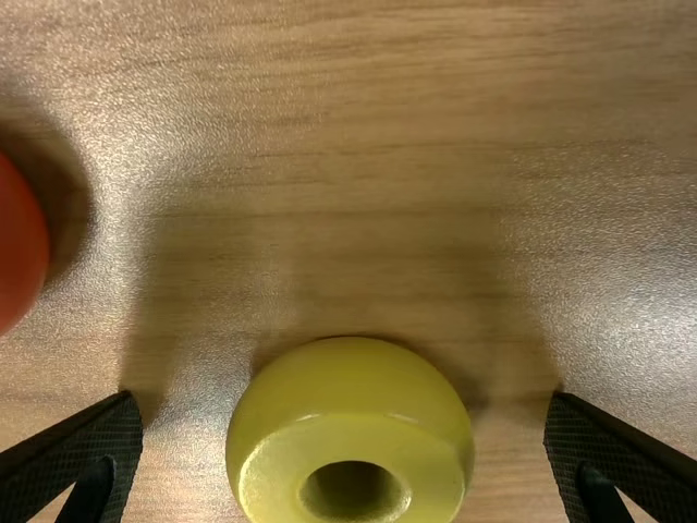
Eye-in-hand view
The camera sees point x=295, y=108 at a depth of seven centimetres.
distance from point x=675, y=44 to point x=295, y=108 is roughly six centimetres
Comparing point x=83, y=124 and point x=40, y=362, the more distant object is point x=40, y=362.
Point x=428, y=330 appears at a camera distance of nine centimetres.
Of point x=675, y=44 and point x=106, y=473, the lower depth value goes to point x=675, y=44.
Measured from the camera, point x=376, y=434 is seven centimetres away.
